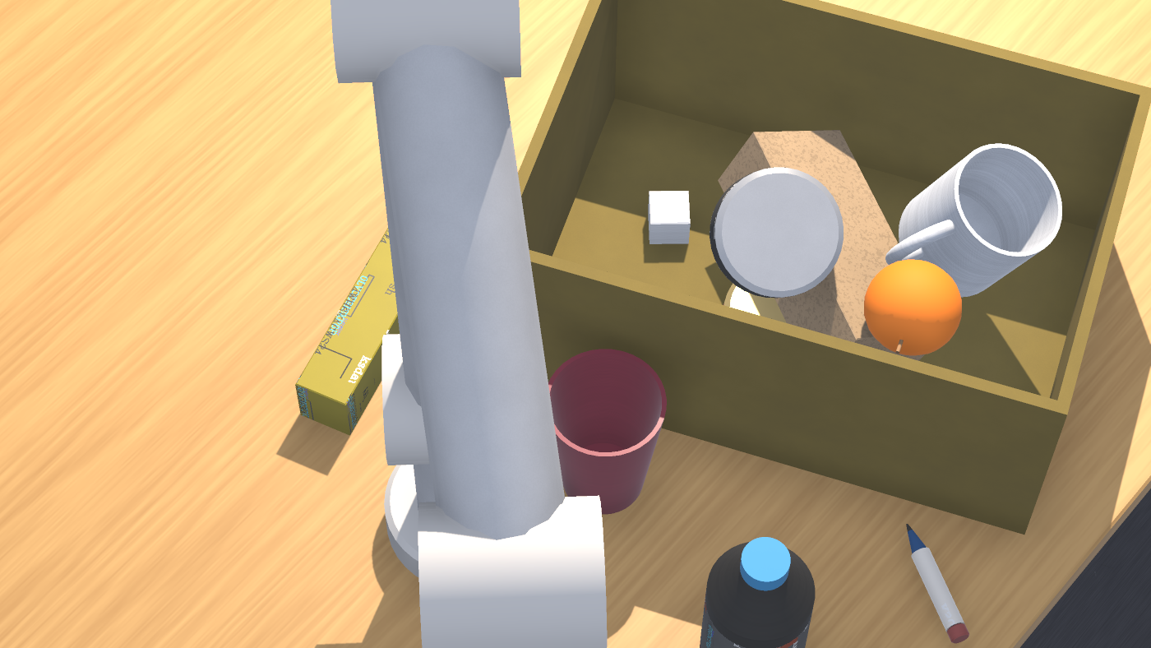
The z-distance from the camera to the can at (776, 233) is 1.69 m.
In this image, the depth of the block at (668, 217) is roughly 1.83 m.
As the crow flies, the block at (668, 217) to pixel (751, 585) is 0.35 m.
Seen from the camera, the bottle at (758, 598) lies at a depth of 1.58 m.
